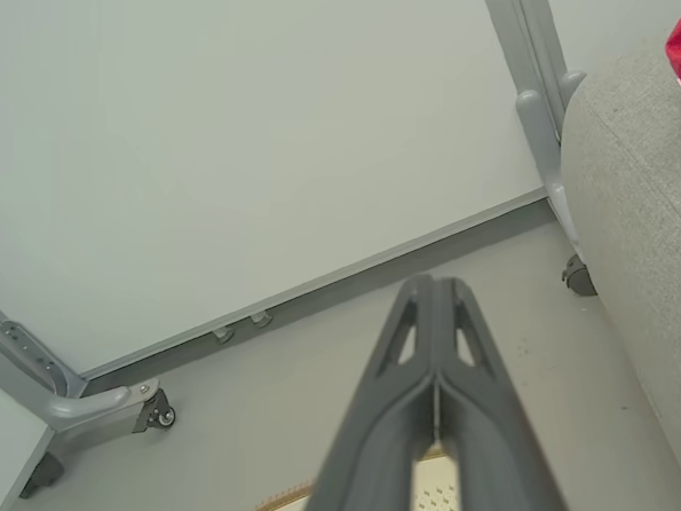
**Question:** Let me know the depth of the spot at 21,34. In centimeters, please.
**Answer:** 79.6 centimeters from the camera.

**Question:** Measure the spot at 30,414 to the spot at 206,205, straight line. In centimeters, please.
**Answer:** 46.7 centimeters

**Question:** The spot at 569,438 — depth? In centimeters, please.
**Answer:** 60.0 centimeters, roughly.

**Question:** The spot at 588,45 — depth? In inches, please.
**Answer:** The spot at 588,45 sits about 29.2 inches away.

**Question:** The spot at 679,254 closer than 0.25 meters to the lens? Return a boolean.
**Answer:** False

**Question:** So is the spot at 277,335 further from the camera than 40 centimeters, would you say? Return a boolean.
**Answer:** True

